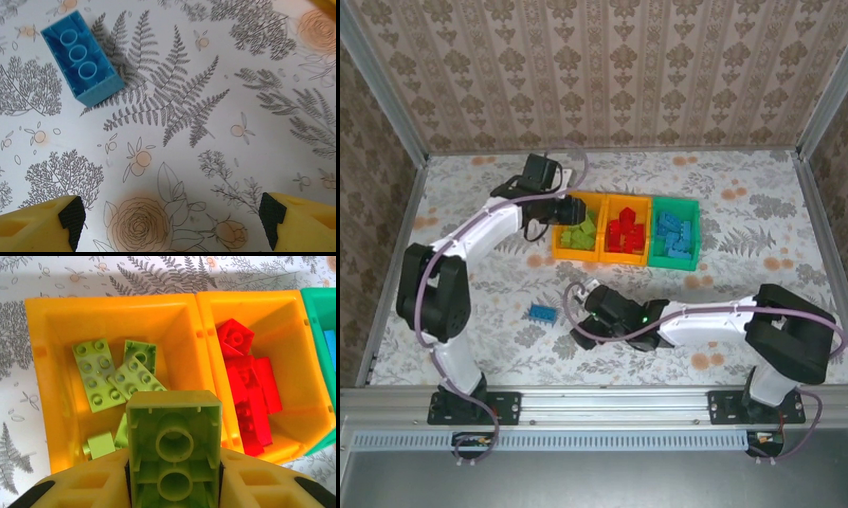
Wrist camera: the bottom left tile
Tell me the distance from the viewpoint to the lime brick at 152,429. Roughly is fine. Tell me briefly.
Approximately 75 millimeters.
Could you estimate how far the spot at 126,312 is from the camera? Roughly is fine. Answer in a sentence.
It's about 148 millimeters away.
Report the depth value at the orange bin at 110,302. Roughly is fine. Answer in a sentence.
It's 141 millimeters away.
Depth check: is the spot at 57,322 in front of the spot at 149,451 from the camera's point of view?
no
